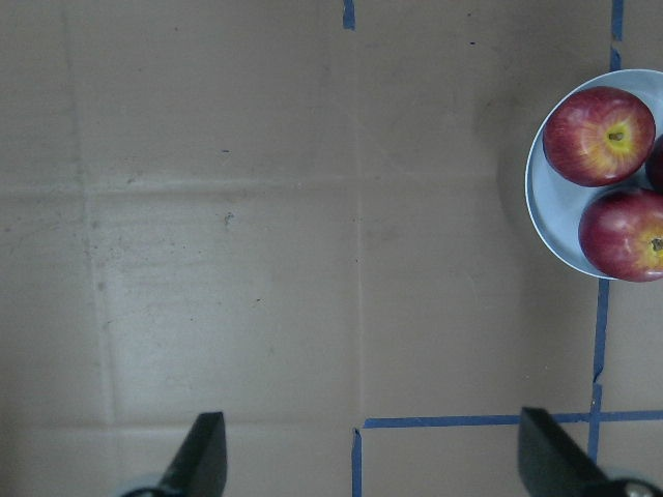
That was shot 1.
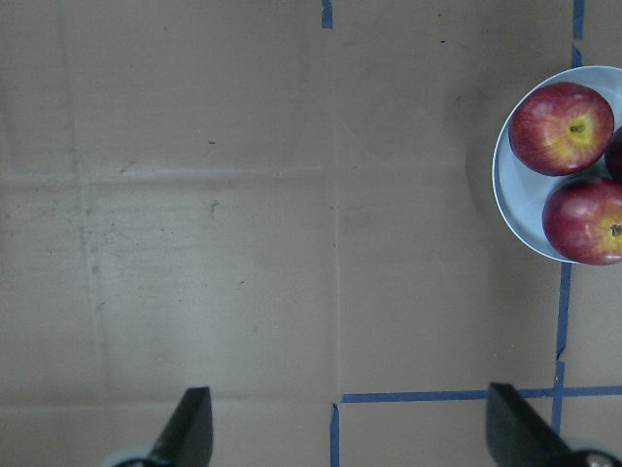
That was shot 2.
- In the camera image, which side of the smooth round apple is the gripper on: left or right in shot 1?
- left
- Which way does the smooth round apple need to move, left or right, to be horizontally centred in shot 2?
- left
